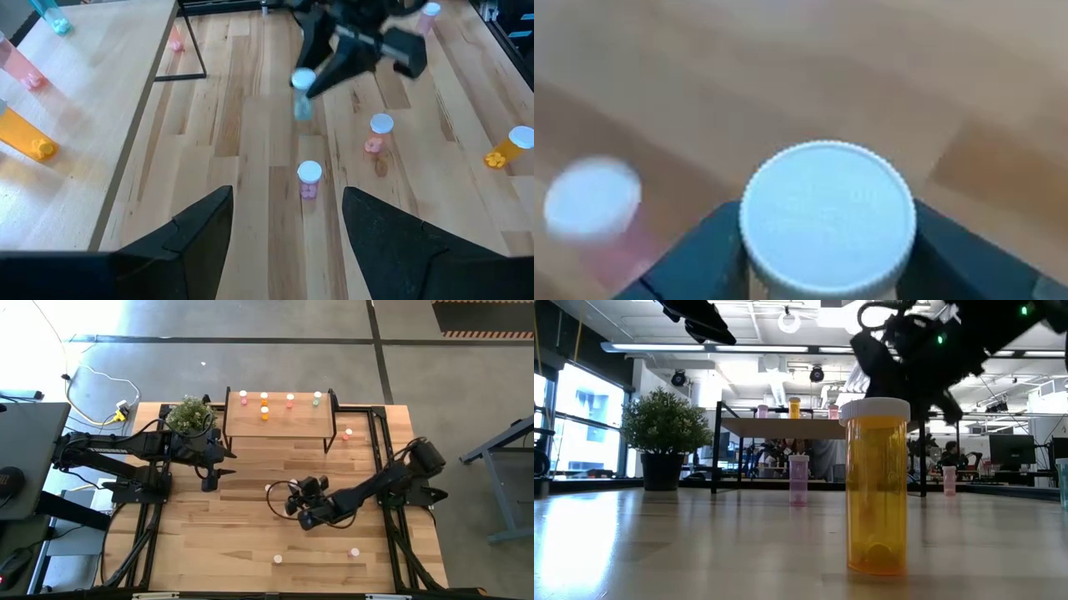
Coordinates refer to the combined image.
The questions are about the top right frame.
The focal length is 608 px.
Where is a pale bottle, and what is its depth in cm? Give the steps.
Location: (827, 252)
Edge pixels: (763, 284), (915, 232)
Size in the image = √((915 - 763)² + (284 - 232)²) = 161 px
Real size ≈ 2.3 cm
Depth = focal length · real size / size in the image = 608 · 2.3 / 161 = 8.7 cm
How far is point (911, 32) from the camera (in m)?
0.294
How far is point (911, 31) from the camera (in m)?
0.295
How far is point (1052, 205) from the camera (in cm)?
22.3
